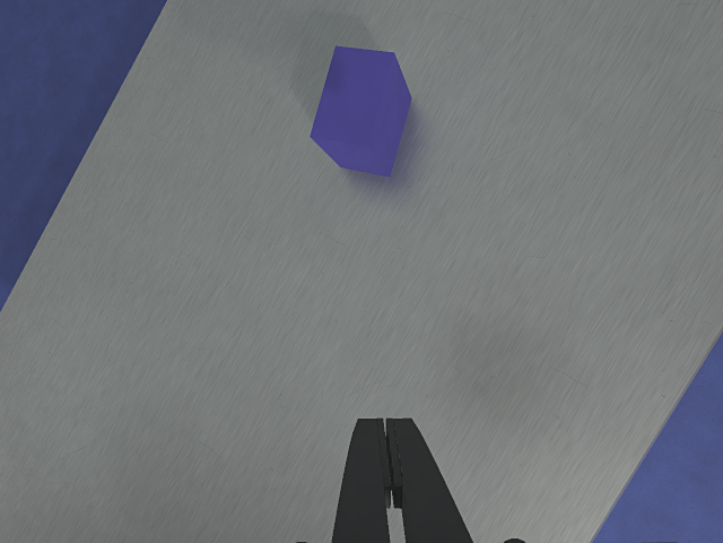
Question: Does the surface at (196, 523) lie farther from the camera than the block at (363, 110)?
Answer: yes

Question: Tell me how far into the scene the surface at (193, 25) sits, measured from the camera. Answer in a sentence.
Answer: It's about 41.4 cm away.

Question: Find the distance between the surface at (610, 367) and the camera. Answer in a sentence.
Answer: I'd say 29.2 cm.

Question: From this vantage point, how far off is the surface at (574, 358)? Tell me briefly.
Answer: Depth: 29.9 cm.

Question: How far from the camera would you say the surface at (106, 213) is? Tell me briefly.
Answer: About 41.8 cm from the camera.

